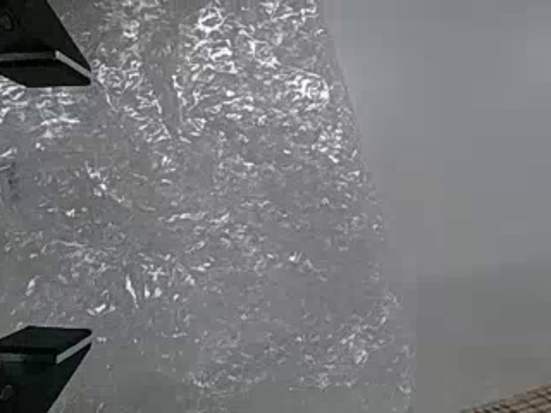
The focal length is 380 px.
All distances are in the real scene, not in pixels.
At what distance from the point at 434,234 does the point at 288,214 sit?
3.81 inches

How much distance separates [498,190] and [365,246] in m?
0.100

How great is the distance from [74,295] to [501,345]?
0.852 ft

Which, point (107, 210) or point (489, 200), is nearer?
point (107, 210)

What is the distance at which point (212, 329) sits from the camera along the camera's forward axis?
0.698 feet

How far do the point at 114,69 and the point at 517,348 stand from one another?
0.297 m

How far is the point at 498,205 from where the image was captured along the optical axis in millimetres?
249

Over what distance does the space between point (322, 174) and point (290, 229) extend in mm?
39

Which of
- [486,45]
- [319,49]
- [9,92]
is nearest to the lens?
[9,92]

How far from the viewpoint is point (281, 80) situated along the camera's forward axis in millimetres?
220

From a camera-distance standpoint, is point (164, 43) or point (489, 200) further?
point (489, 200)

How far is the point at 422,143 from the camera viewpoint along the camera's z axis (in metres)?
0.245

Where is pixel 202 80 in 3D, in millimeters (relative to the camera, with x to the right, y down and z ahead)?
(-42, -73, 212)

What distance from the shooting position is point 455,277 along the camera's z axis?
24.1 cm

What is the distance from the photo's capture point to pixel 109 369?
0.202 metres

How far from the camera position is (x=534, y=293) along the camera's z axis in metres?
0.247

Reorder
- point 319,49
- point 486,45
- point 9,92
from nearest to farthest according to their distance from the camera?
1. point 9,92
2. point 319,49
3. point 486,45

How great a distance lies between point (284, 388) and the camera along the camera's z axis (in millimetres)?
219

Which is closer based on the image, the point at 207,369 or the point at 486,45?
the point at 207,369

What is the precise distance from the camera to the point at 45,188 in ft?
0.637

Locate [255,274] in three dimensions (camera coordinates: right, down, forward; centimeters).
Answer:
(-1.2, 4.0, 21.7)

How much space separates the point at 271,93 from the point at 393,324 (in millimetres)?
158

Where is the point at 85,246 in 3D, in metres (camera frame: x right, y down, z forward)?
(-0.104, 0.022, 0.200)
